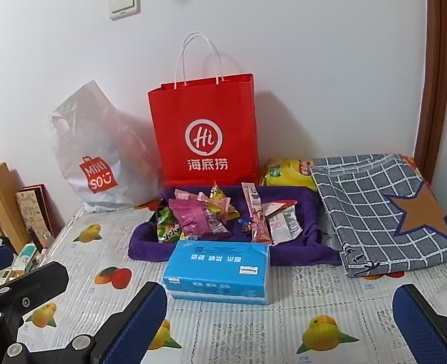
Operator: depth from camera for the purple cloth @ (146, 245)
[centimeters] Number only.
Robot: 48.6
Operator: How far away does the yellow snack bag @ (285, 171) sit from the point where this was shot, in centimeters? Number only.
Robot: 63.9
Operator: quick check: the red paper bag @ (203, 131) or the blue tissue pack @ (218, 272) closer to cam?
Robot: blue tissue pack
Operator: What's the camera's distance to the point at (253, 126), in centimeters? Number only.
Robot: 56.1
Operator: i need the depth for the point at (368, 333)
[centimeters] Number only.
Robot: 29.3
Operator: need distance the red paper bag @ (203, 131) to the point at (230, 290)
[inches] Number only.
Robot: 13.7
